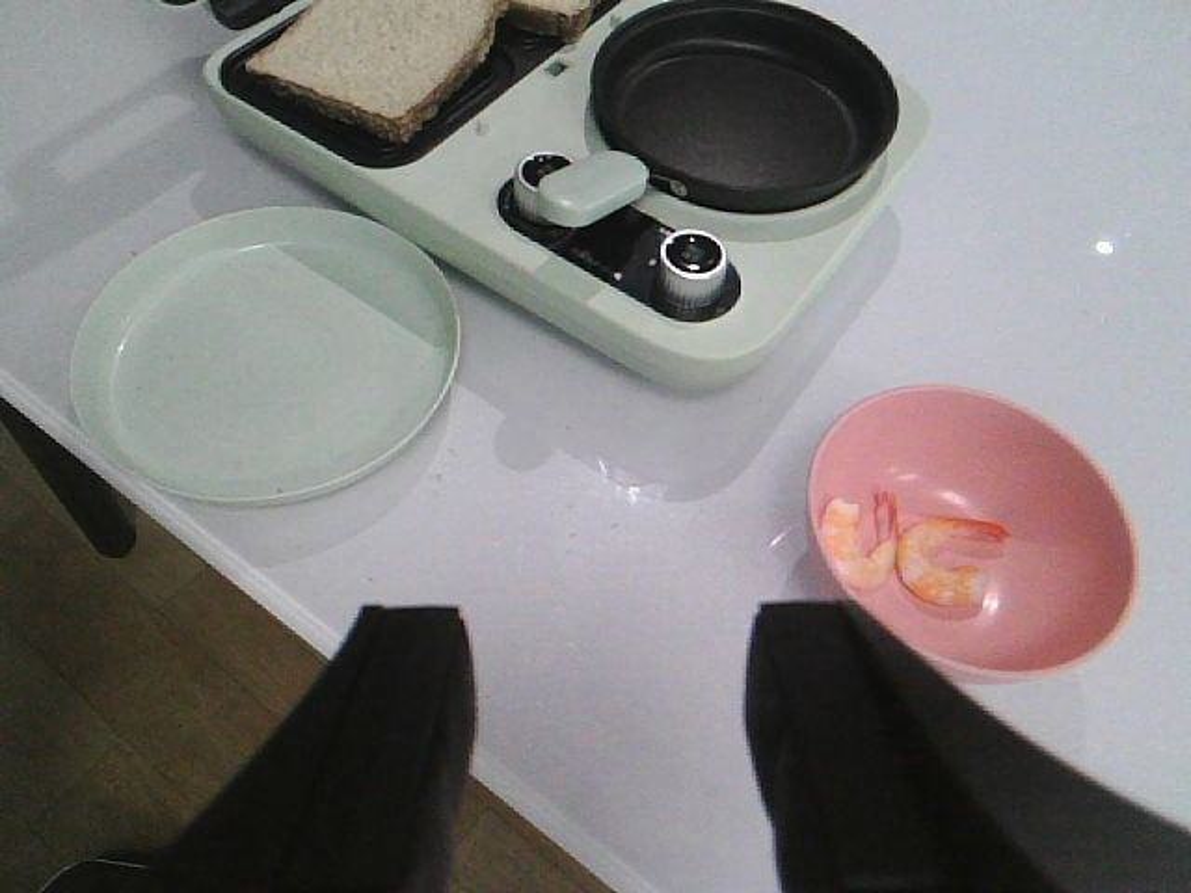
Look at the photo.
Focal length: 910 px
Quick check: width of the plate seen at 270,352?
My estimate is 18.1 cm.

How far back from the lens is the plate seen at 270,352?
It's roughly 46.8 cm from the lens.

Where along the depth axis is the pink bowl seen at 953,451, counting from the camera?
Approximately 42.4 cm.

